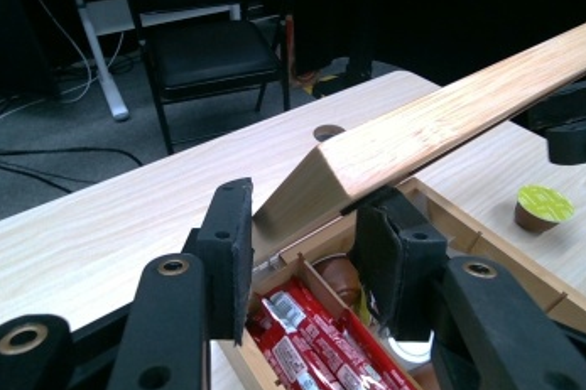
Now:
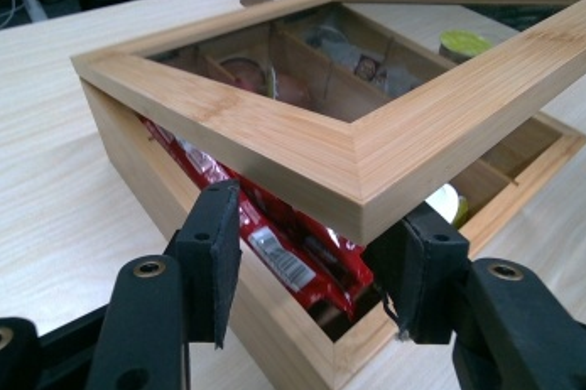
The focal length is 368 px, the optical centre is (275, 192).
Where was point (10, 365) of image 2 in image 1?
on the gripper
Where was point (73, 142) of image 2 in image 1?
hidden
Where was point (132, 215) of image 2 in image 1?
out of view
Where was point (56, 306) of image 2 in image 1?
out of view
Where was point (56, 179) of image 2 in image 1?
hidden
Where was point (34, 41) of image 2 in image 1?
[137, 191]
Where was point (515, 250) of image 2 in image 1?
out of view
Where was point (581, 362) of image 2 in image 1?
on the gripper
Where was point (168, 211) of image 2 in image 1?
out of view
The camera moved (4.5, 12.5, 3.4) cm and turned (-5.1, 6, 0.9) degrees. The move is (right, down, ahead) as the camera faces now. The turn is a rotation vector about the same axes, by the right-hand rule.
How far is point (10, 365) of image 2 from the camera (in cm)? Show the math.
In image 1: it moves with the camera, so can't triangulate
Estimated depth ≈ 4.9 cm
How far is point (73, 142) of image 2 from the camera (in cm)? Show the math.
In image 1: hidden, so can't triangulate
Estimated depth ≈ 29.6 cm
